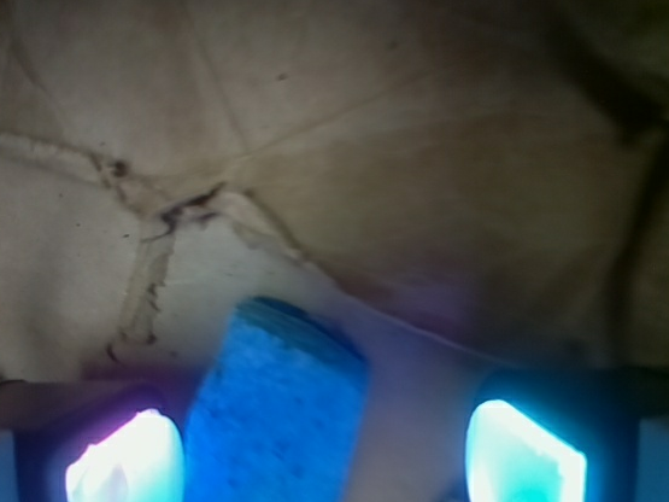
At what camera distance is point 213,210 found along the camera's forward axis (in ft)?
0.24

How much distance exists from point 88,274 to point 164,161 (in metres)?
0.03

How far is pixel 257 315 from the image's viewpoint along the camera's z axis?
0.247ft

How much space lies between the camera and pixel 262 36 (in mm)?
75

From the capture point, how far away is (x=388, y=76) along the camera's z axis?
0.253 ft

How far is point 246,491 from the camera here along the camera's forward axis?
7.3 cm

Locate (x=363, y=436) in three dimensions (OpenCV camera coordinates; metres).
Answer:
(0.006, 0.037, 0.078)

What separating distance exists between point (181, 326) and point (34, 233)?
0.03m

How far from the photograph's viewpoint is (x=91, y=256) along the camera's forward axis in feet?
0.24

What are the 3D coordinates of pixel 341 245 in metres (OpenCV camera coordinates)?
(0.001, -0.001, 0.073)

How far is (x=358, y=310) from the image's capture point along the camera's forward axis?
0.254 ft

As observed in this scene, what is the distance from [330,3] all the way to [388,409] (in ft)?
0.26

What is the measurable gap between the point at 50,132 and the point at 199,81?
0.091 feet

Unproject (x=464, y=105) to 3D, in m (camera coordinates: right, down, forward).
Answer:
(0.025, -0.028, 0.077)

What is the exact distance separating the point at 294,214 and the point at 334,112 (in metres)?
0.02

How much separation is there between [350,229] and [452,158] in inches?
0.94

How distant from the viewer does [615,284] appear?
7.5 centimetres

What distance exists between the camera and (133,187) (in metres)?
0.07
